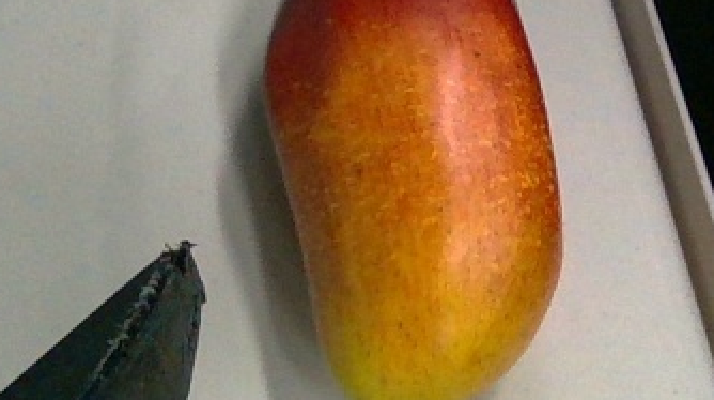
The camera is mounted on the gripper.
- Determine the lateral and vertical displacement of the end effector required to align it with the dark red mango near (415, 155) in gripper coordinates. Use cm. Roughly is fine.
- Left 2 cm, then down 3 cm.
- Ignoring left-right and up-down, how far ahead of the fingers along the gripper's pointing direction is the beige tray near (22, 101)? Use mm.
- 123 mm.
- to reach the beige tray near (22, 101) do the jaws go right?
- No.
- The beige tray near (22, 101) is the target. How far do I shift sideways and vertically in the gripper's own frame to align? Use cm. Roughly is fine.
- Left 13 cm, then down 5 cm.
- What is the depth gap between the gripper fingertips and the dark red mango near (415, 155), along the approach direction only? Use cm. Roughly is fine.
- 6 cm.
